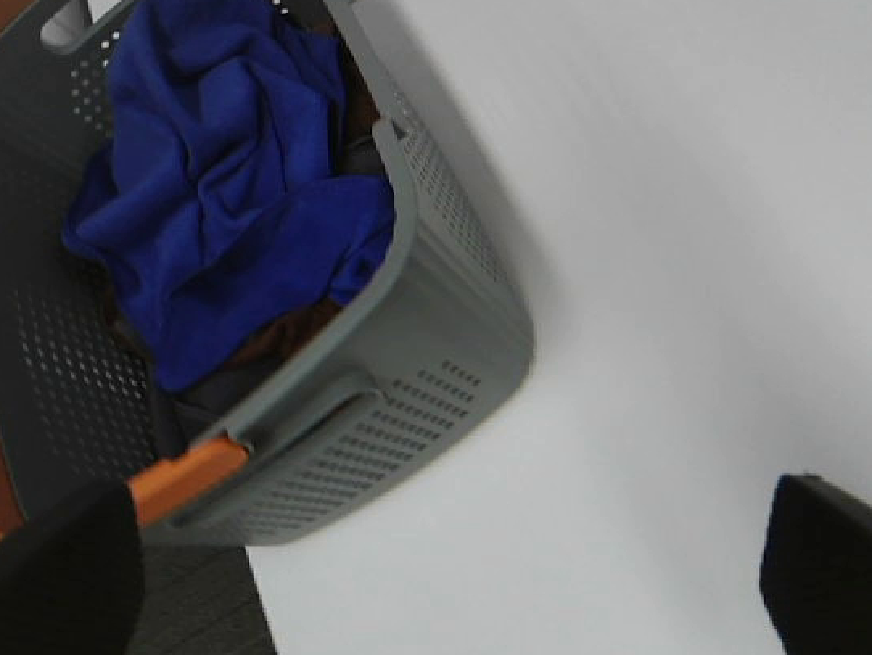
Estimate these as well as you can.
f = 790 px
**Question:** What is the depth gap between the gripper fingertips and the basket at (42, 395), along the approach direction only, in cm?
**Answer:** 31.1 cm.

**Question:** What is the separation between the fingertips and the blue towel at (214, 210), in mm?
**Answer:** 433 mm.

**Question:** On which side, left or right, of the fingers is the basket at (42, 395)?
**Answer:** Left.

